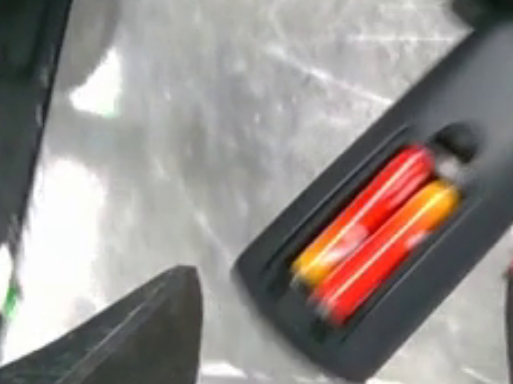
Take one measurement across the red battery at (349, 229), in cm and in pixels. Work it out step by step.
True size ≈ 4.6 cm
Opposite edges: (299, 280), (427, 152)
Size in pixels = √((427 - 299)² + (280 - 152)²) = 181 px
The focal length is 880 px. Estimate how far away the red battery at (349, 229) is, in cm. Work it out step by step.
Distance from the camera = focal length · true size / size in pixels = 880 · 4.6 / 181 = 22.4 cm
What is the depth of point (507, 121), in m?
0.234
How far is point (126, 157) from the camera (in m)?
0.499
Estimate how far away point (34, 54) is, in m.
0.505
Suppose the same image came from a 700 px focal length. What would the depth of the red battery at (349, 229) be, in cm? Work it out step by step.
Distance from the camera = focal length · true size / size in pixels = 700 · 4.6 / 181 = 17.8 cm
